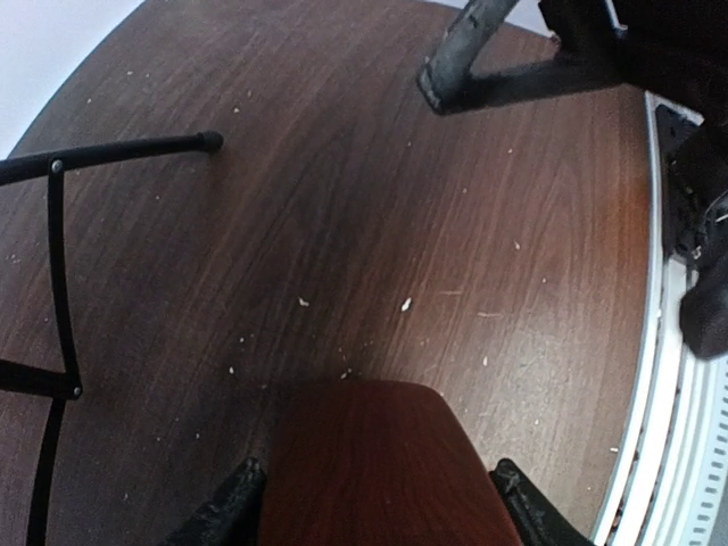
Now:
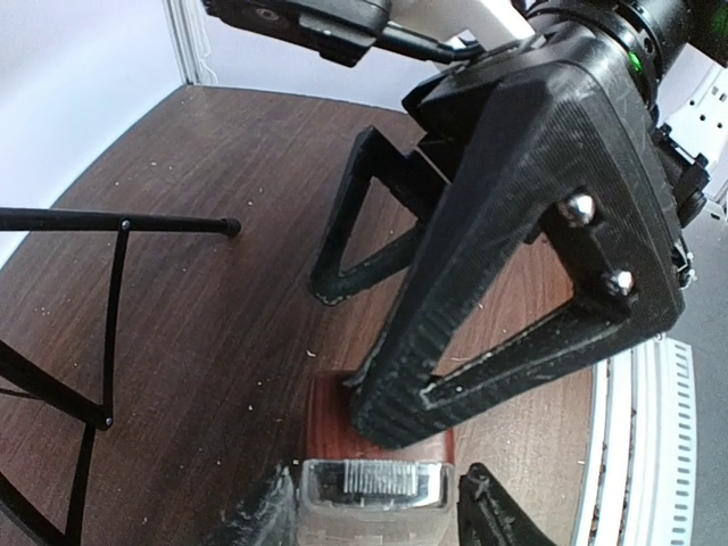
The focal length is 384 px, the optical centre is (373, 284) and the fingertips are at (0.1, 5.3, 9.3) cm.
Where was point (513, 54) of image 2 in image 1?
out of view
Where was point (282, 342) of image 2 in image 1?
[269, 288]
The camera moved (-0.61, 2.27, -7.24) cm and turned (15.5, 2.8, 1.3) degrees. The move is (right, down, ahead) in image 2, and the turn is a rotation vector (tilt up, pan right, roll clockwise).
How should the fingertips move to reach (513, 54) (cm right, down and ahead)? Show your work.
In image 1: out of view, so can't triangulate
Depth ~ 7.4 cm
Right of the camera ~ 3.2 cm
Down from the camera ~ -5.3 cm
From the fingertips = (right, down, depth) - fingertips = (3.2, -5.3, 7.4) - (0.1, 5.3, 9.3) = (3.1, -10.6, -1.9) cm
If I closed now, would that point be between the fingertips? no
